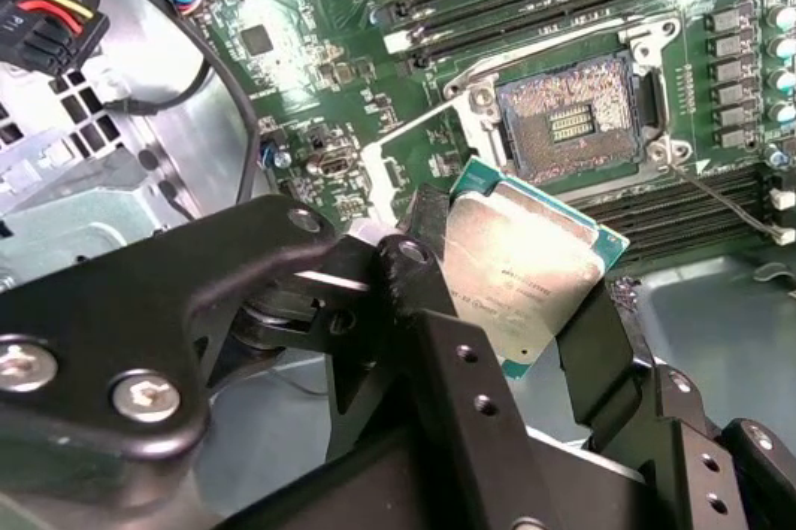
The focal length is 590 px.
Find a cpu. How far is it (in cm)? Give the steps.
Pixel: (523, 275)
Edges: (449, 208), (574, 312)
Size in the image = √((574 − 449)² + (312 − 208)²) = 163 px
True size ≈ 4.1 cm
Depth = focal length × true size ÷ size in the image = 590 × 4.1 ÷ 163 = 14.8 cm
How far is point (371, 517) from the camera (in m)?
0.066
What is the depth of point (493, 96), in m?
0.257
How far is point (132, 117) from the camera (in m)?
0.279
